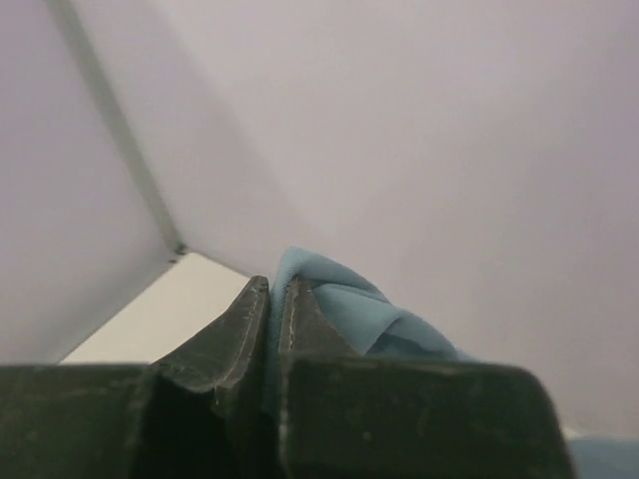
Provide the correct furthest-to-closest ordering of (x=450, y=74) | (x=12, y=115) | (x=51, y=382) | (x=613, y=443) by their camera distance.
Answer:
(x=12, y=115), (x=613, y=443), (x=450, y=74), (x=51, y=382)

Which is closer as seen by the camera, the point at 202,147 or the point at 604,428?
the point at 604,428

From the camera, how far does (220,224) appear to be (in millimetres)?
851

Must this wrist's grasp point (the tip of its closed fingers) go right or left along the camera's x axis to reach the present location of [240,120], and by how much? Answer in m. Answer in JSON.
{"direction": "left", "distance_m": 0.102}

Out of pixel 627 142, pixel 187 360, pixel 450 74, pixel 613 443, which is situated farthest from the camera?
pixel 613 443

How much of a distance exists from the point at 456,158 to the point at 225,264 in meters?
0.626

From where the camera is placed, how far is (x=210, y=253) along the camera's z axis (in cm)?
96.0

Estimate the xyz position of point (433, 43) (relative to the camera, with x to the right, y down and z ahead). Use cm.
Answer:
(10.6, -18.2, 40.3)

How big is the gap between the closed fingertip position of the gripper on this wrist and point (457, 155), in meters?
0.364

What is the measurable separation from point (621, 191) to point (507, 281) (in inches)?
6.55

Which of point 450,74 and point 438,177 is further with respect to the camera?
point 438,177

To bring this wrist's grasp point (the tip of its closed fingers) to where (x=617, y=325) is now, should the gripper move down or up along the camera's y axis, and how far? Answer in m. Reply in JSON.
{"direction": "down", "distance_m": 0.074}

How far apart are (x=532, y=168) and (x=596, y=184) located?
2.11 inches

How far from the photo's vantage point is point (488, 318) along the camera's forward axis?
1.890 ft

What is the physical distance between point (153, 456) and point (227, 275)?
91.4cm

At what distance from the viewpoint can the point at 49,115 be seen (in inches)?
29.02

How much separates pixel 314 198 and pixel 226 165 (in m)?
0.182

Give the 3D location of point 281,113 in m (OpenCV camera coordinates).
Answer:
(-0.052, -0.168, 0.568)

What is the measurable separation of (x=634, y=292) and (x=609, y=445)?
0.824ft

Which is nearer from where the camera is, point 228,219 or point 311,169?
point 311,169

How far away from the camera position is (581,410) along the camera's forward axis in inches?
22.85

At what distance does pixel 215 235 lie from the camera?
0.891 metres

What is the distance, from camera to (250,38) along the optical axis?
1.715 ft

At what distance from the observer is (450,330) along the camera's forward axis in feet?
2.083

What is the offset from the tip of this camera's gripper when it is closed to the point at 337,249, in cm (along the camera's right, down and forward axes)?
(4.4, -0.1, 52.5)

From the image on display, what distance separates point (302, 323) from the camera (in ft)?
0.326

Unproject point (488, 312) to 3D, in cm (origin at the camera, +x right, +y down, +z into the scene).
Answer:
(21.8, 9.5, 56.9)
